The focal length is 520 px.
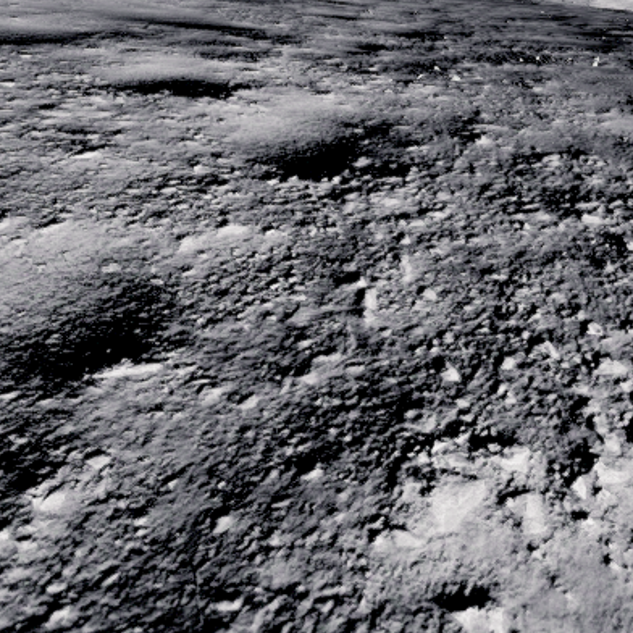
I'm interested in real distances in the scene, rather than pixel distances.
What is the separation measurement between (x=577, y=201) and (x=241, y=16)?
168 inches

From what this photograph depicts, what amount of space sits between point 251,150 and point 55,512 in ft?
5.53

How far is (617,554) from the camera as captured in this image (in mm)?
832

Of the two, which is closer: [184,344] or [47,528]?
[47,528]

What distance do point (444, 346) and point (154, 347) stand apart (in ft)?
2.24

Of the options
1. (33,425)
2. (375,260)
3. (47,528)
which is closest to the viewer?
(47,528)

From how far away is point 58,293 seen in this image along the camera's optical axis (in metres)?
1.31

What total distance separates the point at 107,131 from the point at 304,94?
3.98 ft

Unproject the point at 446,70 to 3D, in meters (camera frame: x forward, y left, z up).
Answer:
(3.88, -0.98, 1.82)

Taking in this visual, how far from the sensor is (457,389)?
3.69 ft

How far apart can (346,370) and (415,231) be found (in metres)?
0.75

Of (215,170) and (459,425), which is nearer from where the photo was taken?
(459,425)

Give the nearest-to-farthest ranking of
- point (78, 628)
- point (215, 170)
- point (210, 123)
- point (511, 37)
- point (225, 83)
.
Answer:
1. point (78, 628)
2. point (215, 170)
3. point (210, 123)
4. point (225, 83)
5. point (511, 37)

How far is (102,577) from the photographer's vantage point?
2.56ft

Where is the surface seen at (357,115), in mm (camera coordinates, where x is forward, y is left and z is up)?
(2772, -224, 1059)

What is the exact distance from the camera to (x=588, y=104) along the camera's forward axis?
3.20 metres

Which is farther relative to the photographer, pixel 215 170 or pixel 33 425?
pixel 215 170

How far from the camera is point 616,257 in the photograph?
163 centimetres

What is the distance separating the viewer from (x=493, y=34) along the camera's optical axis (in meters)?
6.17

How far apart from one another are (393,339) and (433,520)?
494 mm

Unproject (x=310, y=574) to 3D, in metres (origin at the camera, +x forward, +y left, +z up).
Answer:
(0.79, 0.01, -0.40)

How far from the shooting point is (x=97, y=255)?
1458mm

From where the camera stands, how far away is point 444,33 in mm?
6004
